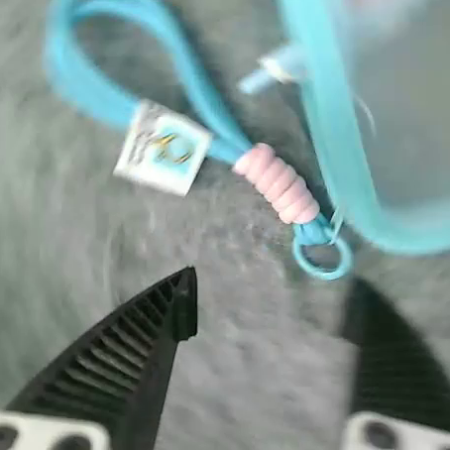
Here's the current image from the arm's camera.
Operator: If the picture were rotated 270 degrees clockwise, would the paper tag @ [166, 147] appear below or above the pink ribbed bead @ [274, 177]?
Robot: Below
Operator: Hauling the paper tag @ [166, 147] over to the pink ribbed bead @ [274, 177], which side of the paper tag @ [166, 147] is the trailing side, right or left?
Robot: Left
